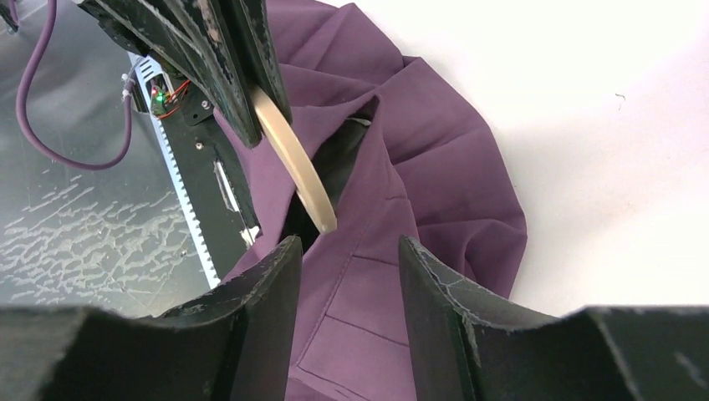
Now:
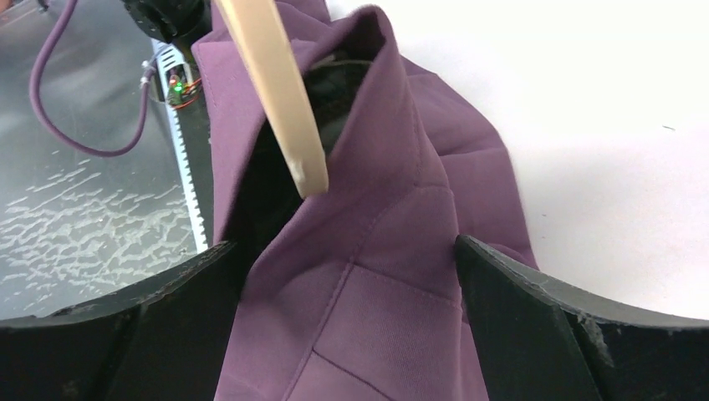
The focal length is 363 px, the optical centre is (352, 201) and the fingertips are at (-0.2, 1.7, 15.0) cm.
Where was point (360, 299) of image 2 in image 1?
[356, 276]
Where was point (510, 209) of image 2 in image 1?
[494, 178]
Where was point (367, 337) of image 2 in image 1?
[361, 300]
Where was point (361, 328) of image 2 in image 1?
[357, 295]
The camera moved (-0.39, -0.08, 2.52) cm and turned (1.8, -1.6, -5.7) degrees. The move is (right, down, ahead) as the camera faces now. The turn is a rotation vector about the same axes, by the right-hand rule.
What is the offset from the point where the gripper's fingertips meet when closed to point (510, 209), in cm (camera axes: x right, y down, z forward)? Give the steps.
In image 1: (494, 178)
Lens distortion: small
With the camera's turn undone = (494, 178) rotated by (-1.8, 1.6, 5.7) degrees = (507, 204)
Parallax in y = 204 - 209 = -5 px, too small to triangulate
Estimated depth ≈ 32.3 cm
Right of the camera = (x - centre x) × depth / focal length = (510 - 352) × 32.3 / 363 = 14.1 cm
Down from the camera = (y - centre y) × depth / focal length = (209 - 201) × 32.3 / 363 = 0.7 cm
From the fingertips = (right, down, depth) - fingertips = (14.1, 0.7, 32.3) - (-0.2, 1.7, 15.0) = (14.3, -1.0, 17.3) cm
If I closed now, would that point be between the fingertips? no
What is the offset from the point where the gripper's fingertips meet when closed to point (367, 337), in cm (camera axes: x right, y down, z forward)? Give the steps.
In image 1: (361, 300)
Lens distortion: small, but the parallax is too slight for a reliable depth
Estimated depth ≈ 14.0 cm
Right of the camera = (x - centre x) × depth / focal length = (367 - 352) × 14.0 / 363 = 0.6 cm
Down from the camera = (y - centre y) × depth / focal length = (337 - 201) × 14.0 / 363 = 5.2 cm
From the fingertips = (right, down, depth) - fingertips = (0.6, 5.2, 14.0) - (-0.2, 1.7, 15.0) = (0.8, 3.5, -1.0) cm
If I closed now, would that point be between the fingertips? maybe
